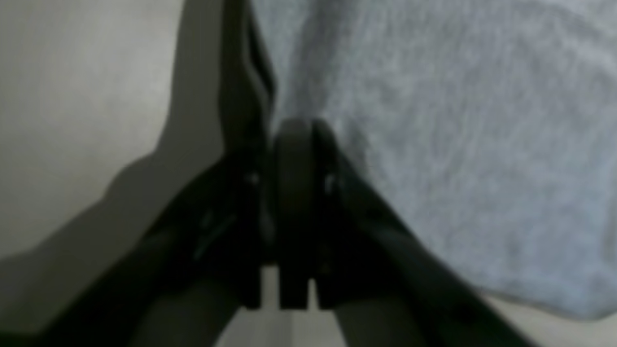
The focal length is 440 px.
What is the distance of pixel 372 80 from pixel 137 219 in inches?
3.67

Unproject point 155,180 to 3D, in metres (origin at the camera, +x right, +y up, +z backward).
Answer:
(-0.037, -0.002, -0.104)

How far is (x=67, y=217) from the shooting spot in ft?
0.305

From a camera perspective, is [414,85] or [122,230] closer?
[122,230]

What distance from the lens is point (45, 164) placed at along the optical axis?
3.53 inches

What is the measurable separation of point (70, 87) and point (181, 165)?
31mm

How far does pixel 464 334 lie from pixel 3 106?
3.62 inches

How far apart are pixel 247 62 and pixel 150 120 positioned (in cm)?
3.1

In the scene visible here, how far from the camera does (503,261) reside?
0.203 metres

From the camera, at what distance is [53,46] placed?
0.089m

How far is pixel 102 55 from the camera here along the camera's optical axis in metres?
0.095

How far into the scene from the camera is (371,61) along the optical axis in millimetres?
155

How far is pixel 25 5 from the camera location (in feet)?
0.279

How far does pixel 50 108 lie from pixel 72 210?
2.2 cm

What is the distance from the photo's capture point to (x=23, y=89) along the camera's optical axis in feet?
0.283

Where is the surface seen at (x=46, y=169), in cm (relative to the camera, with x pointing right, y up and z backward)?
(-5.5, 0.1, -9.0)

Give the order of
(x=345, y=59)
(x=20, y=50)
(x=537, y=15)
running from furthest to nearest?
(x=537, y=15)
(x=345, y=59)
(x=20, y=50)

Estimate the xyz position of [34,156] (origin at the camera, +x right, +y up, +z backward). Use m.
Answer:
(-0.057, 0.003, -0.088)

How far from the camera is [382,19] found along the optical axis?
0.157m

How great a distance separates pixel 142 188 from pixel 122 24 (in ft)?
0.125

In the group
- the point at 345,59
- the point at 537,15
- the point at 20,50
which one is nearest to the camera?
the point at 20,50

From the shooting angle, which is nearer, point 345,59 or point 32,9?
point 32,9

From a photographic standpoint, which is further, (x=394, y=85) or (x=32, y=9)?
(x=394, y=85)
